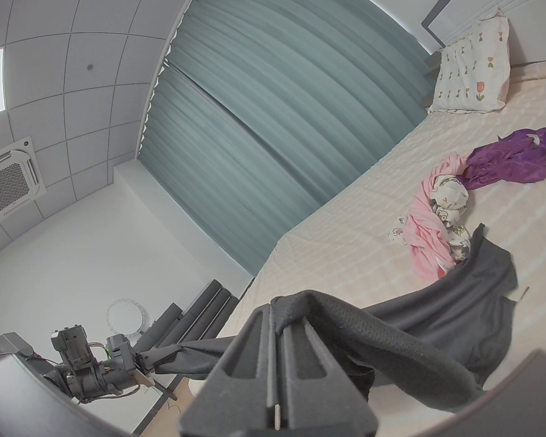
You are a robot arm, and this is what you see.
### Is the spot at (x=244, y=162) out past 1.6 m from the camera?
yes

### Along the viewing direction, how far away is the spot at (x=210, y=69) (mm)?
1581

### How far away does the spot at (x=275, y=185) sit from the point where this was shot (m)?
2.009

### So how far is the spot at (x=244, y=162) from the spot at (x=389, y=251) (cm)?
179.3

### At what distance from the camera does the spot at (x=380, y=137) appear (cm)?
137.8

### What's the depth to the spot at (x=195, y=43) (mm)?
1457

